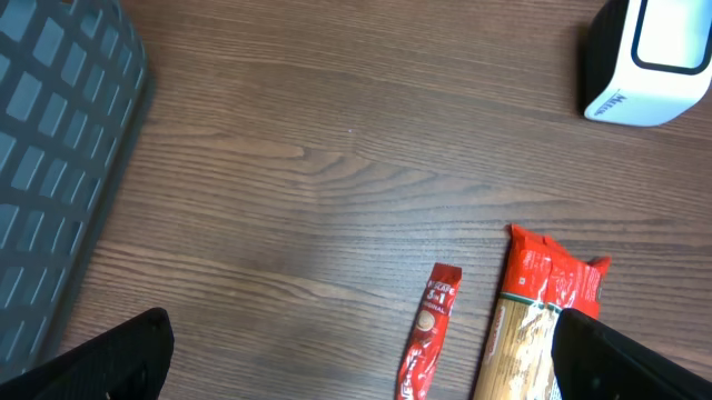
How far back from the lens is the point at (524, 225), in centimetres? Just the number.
35.0

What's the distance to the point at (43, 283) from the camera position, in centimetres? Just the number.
26.4

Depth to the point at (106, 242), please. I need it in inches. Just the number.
12.8

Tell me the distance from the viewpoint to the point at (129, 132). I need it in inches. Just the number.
13.1

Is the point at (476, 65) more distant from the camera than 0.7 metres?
no

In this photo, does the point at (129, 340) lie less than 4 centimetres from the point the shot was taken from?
no

